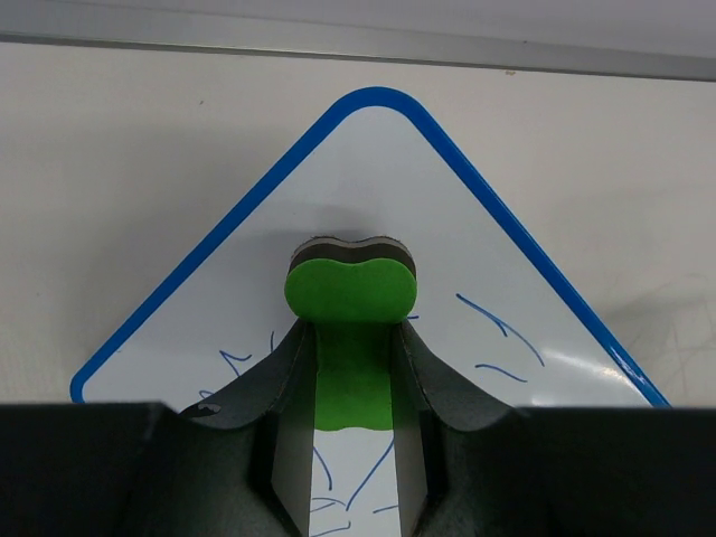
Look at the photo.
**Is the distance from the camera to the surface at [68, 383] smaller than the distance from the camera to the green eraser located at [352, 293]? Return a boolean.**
False

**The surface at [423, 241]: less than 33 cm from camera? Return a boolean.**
True

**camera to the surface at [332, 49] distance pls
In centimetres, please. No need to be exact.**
Maybe 30 cm.

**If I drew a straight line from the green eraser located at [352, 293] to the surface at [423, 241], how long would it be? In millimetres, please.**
It's about 40 mm.

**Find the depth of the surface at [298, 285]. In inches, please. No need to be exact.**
I'd say 5 in.

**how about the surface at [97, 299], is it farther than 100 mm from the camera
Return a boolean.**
True

